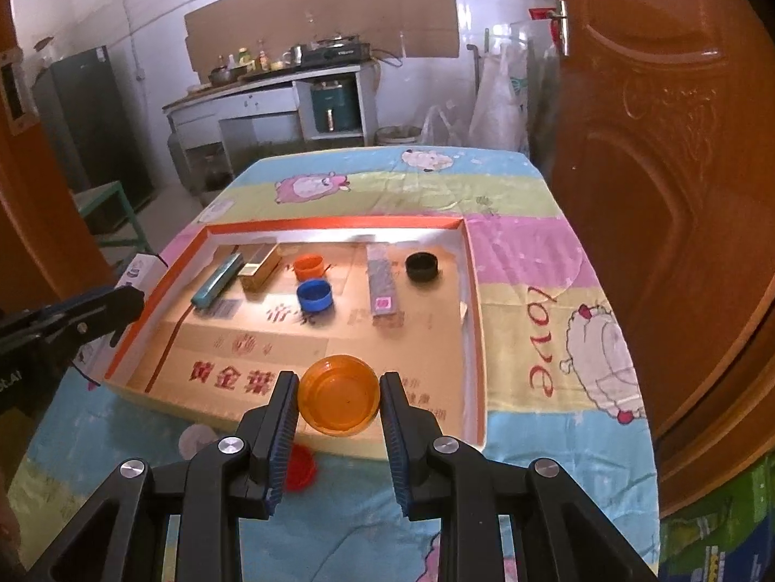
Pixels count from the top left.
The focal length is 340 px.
In image terms, the vertical direction the yellow-orange cap @ [340, 396] must move to reach the blue cap @ [313, 293] is up.
the depth move for the blue cap @ [313, 293] to reach the yellow-orange cap @ [340, 396], relative to the camera, is closer
In image terms, the vertical direction the black cap @ [421, 267] must move to reach the yellow-orange cap @ [340, 396] is down.
the depth move for the black cap @ [421, 267] to reach the yellow-orange cap @ [340, 396], relative to the camera, is closer
